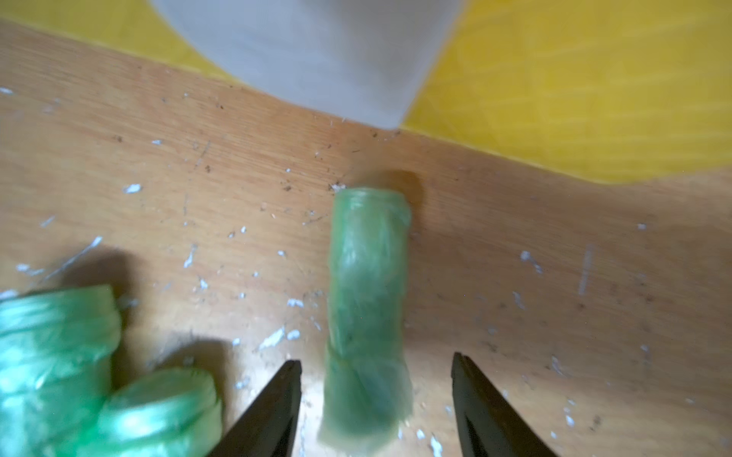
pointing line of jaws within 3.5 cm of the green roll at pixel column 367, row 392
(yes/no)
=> yes
